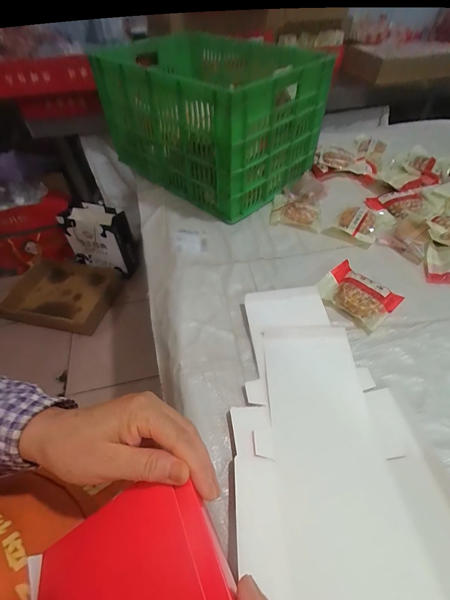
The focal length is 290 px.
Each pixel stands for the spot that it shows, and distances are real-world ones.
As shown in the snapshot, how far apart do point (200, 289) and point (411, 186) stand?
559mm

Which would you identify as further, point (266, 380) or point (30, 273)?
point (30, 273)

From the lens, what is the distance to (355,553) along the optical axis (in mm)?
273

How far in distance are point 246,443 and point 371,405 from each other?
0.17 meters

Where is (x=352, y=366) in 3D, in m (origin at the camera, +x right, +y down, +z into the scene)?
(0.180, 0.094, 0.408)

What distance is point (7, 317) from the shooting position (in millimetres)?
1238

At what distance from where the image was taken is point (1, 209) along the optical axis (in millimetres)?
1208

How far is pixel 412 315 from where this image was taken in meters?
0.46

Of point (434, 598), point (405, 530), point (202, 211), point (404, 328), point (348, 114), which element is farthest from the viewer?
point (348, 114)

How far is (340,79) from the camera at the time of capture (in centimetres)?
110.3

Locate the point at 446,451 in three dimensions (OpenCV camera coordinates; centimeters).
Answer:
(25.9, 17.7, 33.8)

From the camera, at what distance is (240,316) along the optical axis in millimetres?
477

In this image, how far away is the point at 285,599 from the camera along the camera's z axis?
0.24 m

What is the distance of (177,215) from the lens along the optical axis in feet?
2.13

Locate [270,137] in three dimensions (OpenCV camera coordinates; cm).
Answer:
(8.9, -31.9, 56.6)

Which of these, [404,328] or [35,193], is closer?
[404,328]

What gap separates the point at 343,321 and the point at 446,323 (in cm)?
15.8

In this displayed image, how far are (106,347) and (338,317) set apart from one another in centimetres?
124.8

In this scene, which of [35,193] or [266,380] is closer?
[266,380]

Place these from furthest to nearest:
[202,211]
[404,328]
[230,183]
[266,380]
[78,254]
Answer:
[78,254], [202,211], [230,183], [404,328], [266,380]

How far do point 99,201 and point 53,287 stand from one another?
47.9 cm

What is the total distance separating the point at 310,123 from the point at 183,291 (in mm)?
472

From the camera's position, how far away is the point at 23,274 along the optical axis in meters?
1.40
